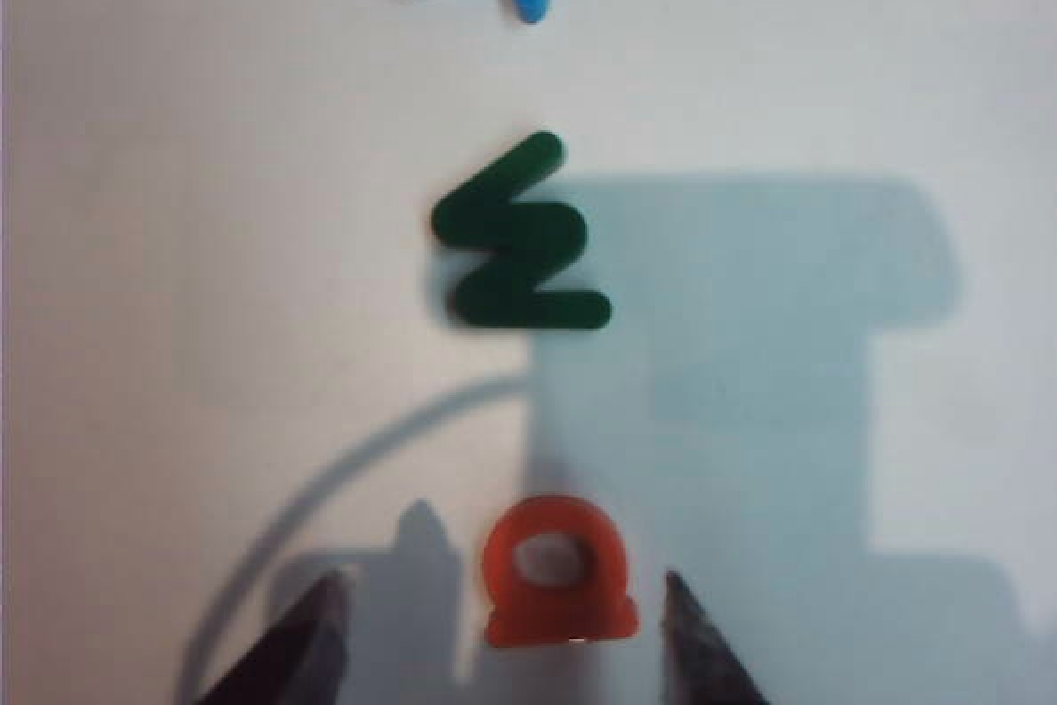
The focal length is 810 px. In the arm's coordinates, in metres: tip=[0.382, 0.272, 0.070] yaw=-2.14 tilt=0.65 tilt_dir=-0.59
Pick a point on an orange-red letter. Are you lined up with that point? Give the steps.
Orange-red letter: at (557, 568)
Spot straight below the gripper: (520, 533)
Gap right in the image ≈ 0.005 m
Gap up in the image ≈ -0.006 m
Image right, in the arm's axes = (cos(yaw), sin(yaw)) = (cos(-2.14), sin(-2.14)) = (-0.539, -0.842)
Image up, in the arm's axes = (-sin(yaw), cos(yaw)) = (0.842, -0.539)
Move = gap right * image right + gap up * image up = 0.005 * (-0.539, -0.842) + (-0.006) * (0.842, -0.539) = (-0.008, -0.001) m
New position = tip + move = (0.382, 0.272) + (-0.008, -0.001) = (0.374, 0.271) m
Distance to move = sqrt((-0.008)^2 + (-0.001)^2) = 0.008 m
Lined up (within 0.02 m)? 0.008 < 0.02, so yes
